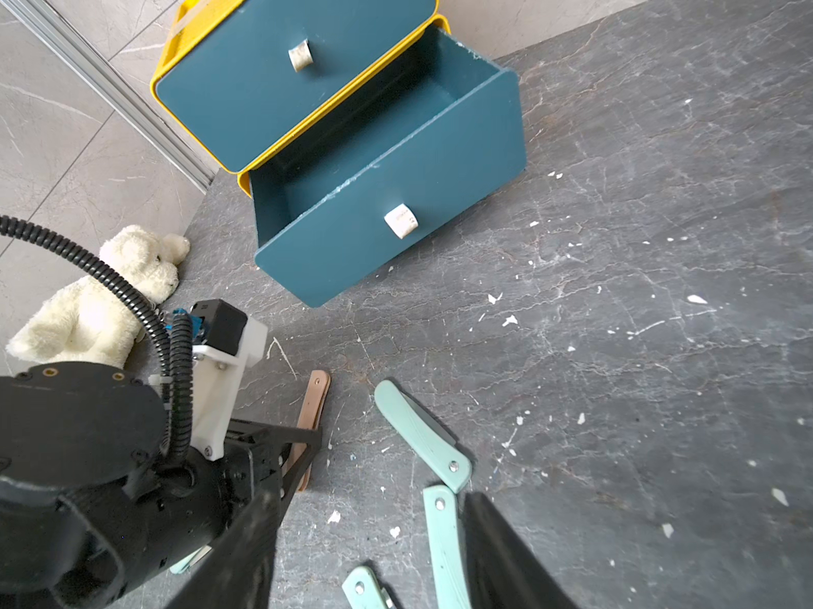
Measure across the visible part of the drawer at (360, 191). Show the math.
Physical size ≈ 20.4 cm
Opposite edges: (263, 270), (510, 70)
Size in pixels = √((510 − 263)² + (270 − 70)²) = 318 px
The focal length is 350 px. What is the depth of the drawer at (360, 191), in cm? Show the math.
Depth = focal length × physical size / size in pixels = 350 × 20.4 / 318 = 22.5 cm
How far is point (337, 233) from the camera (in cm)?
25.8
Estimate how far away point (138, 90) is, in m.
0.64
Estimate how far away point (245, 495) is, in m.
0.21
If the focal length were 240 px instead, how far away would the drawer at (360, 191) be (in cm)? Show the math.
Depth = focal length × physical size / size in pixels = 240 × 20.4 / 318 = 15.4 cm
